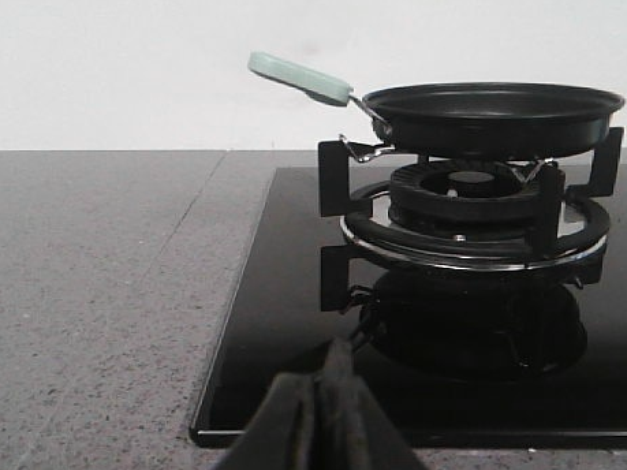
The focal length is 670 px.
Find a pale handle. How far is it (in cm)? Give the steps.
Position in the image: (298, 77)
Opposite edges: (249, 60), (357, 101)
Span in pixels = sqrt((357 - 249)^2 + (101 - 60)^2) = 116 px
Actual span ≈ 7.0 cm
Distance = focal length * actual span / span in pixels = 670 * 7.0 / 116 = 40.4 cm
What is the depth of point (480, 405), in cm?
26.9
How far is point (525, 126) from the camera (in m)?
0.366
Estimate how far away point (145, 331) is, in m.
0.337
